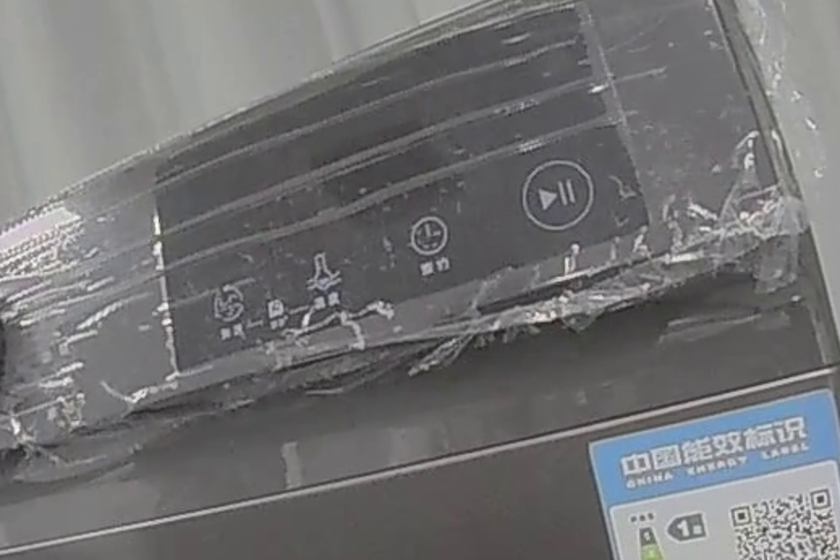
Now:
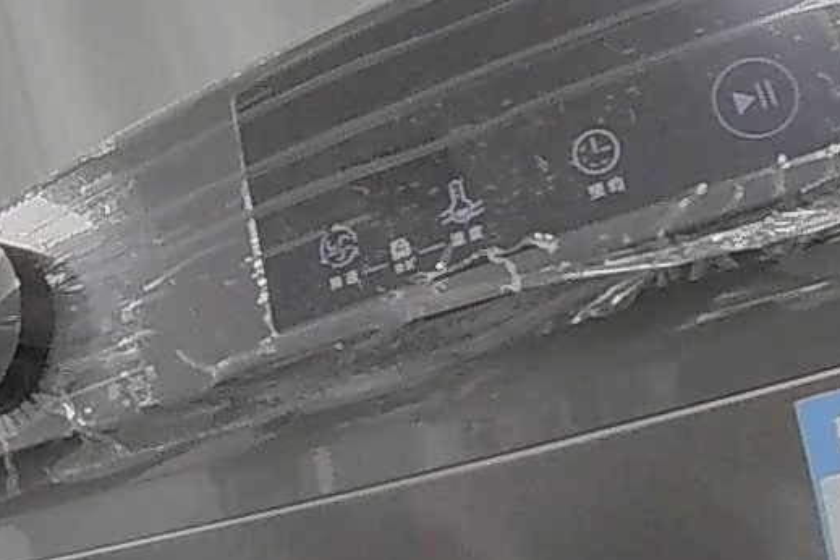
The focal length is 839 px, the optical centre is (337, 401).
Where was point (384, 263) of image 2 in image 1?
[263, 319]
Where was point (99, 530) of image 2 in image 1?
[42, 527]
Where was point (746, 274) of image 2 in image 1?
[550, 339]
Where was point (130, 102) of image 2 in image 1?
[96, 129]
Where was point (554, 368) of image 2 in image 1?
[396, 410]
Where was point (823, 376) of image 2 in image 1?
[612, 423]
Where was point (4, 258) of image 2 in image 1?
out of view
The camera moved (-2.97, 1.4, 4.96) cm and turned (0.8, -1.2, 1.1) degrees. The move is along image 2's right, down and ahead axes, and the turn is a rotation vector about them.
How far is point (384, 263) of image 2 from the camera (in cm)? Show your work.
Same point in image 1: (263, 319)
Lens distortion: small
With the camera's turn undone = (263, 319) rotated by (-0.8, 1.2, -1.1) degrees = (279, 332)
Shift in x = 279 − 384 = -105 px
Pixels from centre = 279 − 337 = -58 px
Depth = (focal length × move right − pixels from centre × move ahead) ÷ shift = (839 × (-2.97) − (-58) × 4.96) ÷ (-105) = (-2491.83 − (-287.68)) ÷ (-105) = -2204.15 ÷ (-105) = 21.0 cm
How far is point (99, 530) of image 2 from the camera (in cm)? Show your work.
Same point in image 1: (42, 527)
Lens distortion: too large to triangulate
Depth by eye ≈ 27.4 cm
